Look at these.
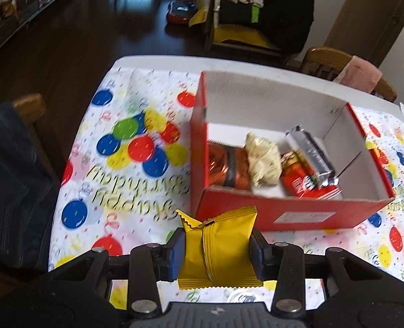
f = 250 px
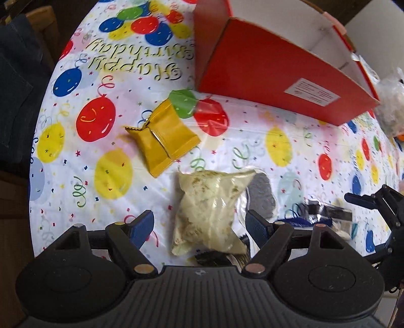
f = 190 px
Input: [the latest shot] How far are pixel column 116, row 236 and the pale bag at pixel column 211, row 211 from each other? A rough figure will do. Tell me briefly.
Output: Around 8 centimeters, point to point.
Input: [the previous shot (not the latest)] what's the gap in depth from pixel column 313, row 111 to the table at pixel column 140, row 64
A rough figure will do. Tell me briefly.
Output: 11 centimeters farther.
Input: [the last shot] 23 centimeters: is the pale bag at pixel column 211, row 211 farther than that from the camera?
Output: No.
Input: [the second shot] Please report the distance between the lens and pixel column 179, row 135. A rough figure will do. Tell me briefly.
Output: It's 17 centimeters away.
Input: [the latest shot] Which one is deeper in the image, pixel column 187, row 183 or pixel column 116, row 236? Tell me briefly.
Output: Farther: pixel column 187, row 183
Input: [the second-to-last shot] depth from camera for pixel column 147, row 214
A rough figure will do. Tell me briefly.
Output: The depth is 32 centimeters.
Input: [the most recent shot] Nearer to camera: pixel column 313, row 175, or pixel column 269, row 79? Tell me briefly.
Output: Pixel column 269, row 79 sits closer.
